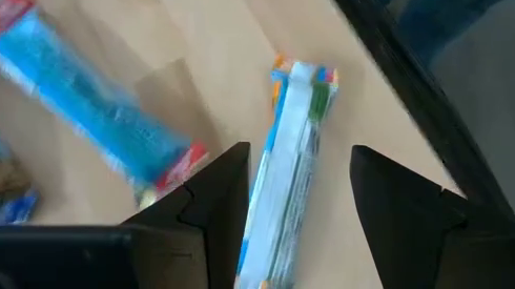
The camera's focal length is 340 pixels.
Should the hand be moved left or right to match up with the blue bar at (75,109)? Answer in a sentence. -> I'd say left.
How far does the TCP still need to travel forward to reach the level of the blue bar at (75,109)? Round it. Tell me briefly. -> 6 cm along the approach axis.
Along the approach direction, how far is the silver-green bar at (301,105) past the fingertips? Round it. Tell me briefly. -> Roughly 8 cm.
